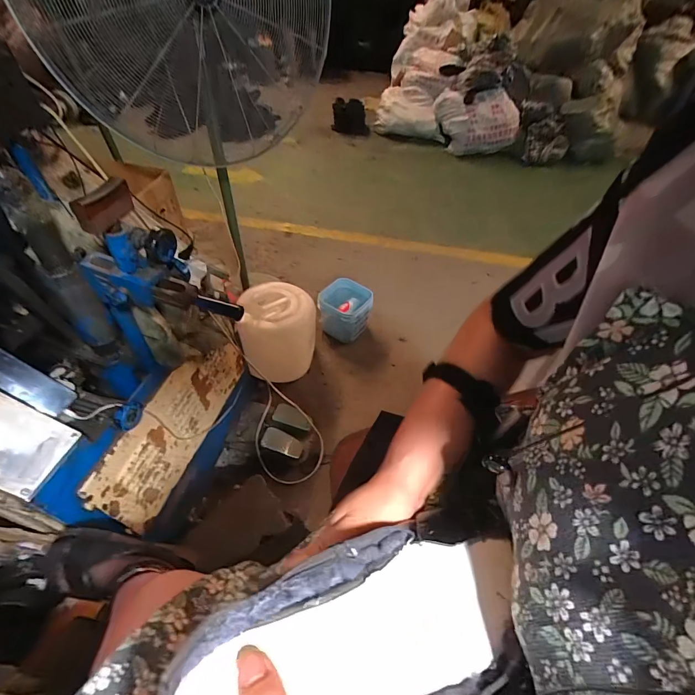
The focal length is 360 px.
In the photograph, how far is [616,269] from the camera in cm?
20.2

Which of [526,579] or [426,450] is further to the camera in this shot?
[426,450]

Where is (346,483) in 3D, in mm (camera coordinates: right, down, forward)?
(-2, 211, 566)

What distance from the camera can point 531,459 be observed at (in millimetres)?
235

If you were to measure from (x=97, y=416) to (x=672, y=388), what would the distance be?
87.8 centimetres

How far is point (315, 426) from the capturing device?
1.338 meters

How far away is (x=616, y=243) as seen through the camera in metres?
0.199

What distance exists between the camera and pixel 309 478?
129.9 centimetres

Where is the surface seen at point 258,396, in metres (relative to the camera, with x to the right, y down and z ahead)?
(-0.344, 0.192, 1.409)

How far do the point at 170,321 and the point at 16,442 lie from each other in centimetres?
33.4

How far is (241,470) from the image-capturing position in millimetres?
1282

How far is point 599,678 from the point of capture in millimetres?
166

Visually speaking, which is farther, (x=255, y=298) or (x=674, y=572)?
(x=255, y=298)

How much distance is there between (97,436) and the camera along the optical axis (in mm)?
703

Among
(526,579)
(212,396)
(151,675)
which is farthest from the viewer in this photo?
(212,396)

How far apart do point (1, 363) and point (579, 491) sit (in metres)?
0.912

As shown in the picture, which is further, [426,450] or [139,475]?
[139,475]

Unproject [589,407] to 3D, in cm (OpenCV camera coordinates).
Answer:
(13.8, 3.4, 20.6)

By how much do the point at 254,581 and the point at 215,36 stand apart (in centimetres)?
111.4

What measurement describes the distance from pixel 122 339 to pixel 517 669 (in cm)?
83.3

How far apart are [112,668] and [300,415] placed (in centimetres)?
106.2

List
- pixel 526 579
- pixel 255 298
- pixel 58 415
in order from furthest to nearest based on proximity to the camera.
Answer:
1. pixel 255 298
2. pixel 58 415
3. pixel 526 579

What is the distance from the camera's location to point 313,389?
5.032ft
